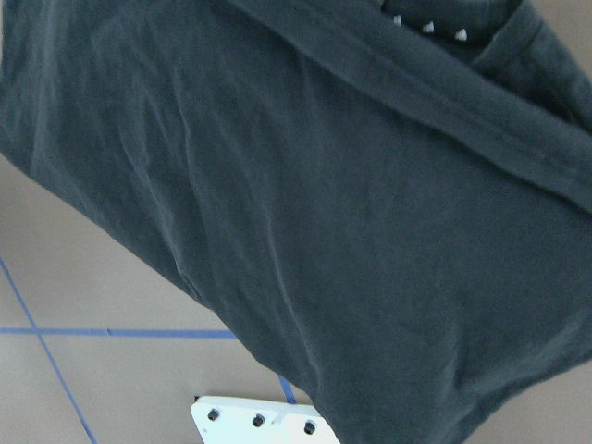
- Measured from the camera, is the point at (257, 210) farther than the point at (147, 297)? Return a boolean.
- False
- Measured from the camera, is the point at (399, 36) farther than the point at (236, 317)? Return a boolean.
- False
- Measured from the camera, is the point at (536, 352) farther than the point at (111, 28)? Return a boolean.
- False
